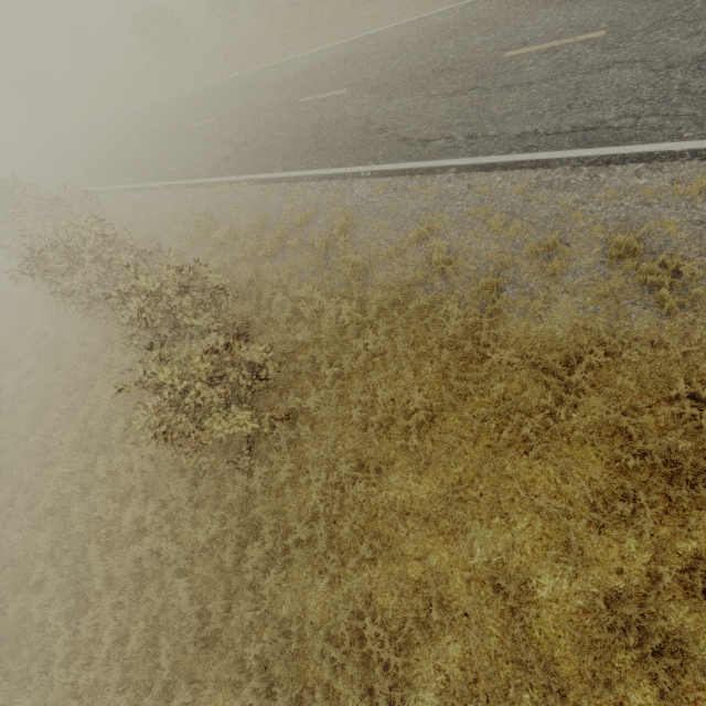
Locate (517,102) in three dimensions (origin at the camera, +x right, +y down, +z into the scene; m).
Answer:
(3.94, -5.99, 8.43)

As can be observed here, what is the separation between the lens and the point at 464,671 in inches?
190

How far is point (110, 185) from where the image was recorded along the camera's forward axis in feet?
61.4

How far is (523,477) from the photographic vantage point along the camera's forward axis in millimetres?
5500

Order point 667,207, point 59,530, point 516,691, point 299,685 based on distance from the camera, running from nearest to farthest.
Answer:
point 516,691
point 299,685
point 667,207
point 59,530

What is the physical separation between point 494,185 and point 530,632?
26.7 feet

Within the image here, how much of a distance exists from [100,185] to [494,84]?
20.5m

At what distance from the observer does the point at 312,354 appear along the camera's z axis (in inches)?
321

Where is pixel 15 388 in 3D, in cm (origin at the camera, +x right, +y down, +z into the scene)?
(-1258, 134, 1318)

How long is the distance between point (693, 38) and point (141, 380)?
12601 mm

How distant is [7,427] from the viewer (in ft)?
39.9

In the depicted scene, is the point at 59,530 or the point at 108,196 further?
the point at 108,196

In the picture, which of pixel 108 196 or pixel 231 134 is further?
pixel 108 196

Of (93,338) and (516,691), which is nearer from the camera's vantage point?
(516,691)

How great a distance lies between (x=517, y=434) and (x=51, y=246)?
43.0 ft

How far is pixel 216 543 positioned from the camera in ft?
23.9

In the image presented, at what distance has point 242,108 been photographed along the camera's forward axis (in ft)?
50.3

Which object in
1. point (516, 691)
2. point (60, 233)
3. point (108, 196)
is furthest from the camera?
point (108, 196)

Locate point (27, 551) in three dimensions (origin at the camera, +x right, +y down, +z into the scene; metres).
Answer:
(-8.51, 5.17, 9.22)

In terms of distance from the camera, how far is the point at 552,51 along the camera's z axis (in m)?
8.62

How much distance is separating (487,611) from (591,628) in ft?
4.13

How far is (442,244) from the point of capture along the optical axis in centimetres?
743
